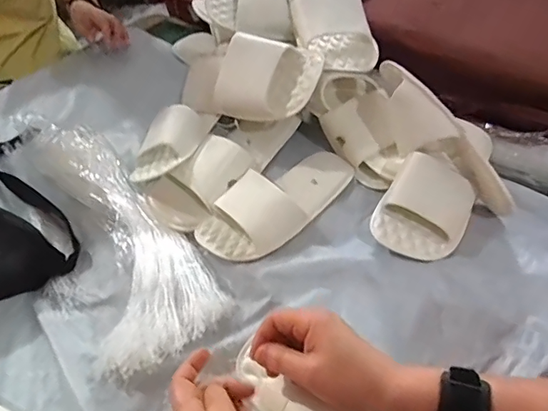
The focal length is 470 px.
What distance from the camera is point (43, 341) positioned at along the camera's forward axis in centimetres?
53.0

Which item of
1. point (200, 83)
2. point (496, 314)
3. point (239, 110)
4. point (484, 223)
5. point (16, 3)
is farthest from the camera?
point (16, 3)

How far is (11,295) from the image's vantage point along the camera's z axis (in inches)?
22.69

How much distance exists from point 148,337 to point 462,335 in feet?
1.067

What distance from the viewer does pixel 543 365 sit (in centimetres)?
46.0

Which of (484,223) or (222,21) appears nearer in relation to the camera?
(484,223)

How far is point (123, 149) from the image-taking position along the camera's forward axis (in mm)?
740

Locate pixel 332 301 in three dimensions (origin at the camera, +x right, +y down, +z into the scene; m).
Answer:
(0.066, 0.107, 0.529)

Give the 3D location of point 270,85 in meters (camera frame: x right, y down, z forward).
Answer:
(-0.006, -0.171, 0.673)

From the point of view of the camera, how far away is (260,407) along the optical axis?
1.510ft

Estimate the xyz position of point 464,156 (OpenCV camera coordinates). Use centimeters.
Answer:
(22.3, -5.7, 55.5)

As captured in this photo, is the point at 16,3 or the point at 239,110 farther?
the point at 16,3

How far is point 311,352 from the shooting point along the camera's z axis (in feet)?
1.267

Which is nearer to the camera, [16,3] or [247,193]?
[247,193]

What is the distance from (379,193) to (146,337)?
13.53 inches

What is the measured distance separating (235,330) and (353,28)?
453 millimetres

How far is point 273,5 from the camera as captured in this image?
2.347ft

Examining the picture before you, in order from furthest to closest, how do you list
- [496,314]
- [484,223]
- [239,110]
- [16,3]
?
1. [16,3]
2. [239,110]
3. [484,223]
4. [496,314]

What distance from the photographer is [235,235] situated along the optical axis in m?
0.593

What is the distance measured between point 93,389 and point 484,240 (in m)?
0.464

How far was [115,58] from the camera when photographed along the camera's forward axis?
0.937m

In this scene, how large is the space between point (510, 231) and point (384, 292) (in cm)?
17.9

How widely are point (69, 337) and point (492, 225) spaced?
512 mm
